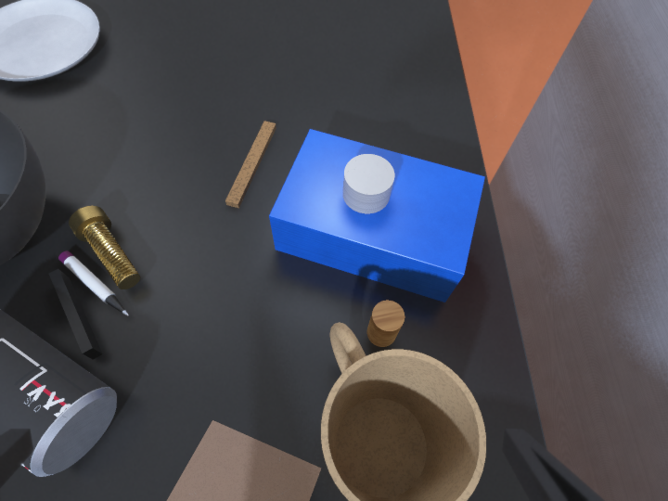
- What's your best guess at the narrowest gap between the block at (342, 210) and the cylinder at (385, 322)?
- 3.2 cm
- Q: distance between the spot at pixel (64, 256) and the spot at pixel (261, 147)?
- 20.8 cm
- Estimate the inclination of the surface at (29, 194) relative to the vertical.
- 6°
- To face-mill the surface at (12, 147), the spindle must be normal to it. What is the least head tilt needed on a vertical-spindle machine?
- 67°
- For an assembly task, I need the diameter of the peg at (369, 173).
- 4.0 cm
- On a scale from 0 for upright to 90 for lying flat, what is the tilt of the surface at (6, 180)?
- 45°
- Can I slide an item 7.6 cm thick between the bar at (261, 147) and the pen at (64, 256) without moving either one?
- yes
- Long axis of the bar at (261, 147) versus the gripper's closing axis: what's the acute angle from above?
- 74°
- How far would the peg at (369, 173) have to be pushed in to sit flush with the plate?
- 2.7 cm
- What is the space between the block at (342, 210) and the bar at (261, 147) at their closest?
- 5.0 cm
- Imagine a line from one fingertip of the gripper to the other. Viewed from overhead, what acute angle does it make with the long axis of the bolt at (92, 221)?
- 51°
